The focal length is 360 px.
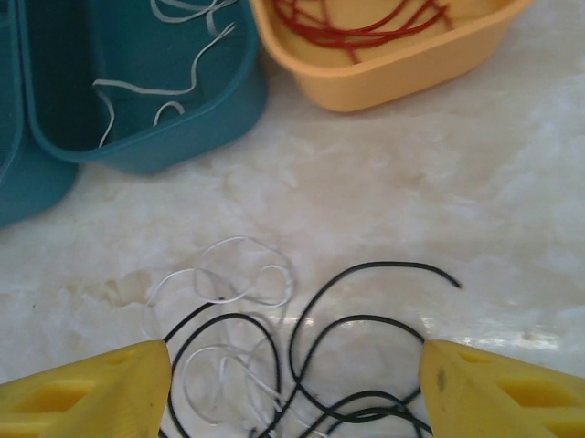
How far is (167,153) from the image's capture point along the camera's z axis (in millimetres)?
246

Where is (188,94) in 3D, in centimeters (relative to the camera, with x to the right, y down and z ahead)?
(-8.4, -10.4, 29.0)

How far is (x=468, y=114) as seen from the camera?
23.9cm

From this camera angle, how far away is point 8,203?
0.256 metres

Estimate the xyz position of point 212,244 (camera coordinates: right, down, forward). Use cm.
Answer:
(-5.8, 1.5, 26.0)

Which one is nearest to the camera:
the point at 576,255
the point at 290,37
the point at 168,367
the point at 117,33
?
the point at 168,367

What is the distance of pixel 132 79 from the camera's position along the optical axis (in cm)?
30.6

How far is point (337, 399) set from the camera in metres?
0.220

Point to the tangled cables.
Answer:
[302,320]

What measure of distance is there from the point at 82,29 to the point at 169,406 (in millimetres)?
323

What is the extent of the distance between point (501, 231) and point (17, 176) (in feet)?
1.042

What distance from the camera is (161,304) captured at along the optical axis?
259 mm

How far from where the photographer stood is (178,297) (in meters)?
0.258

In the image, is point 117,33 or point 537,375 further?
point 117,33

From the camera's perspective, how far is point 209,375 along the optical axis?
24.0 centimetres

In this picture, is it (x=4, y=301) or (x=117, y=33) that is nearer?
(x=4, y=301)

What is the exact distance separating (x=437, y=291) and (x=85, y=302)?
0.835 feet

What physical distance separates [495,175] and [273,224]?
148 millimetres
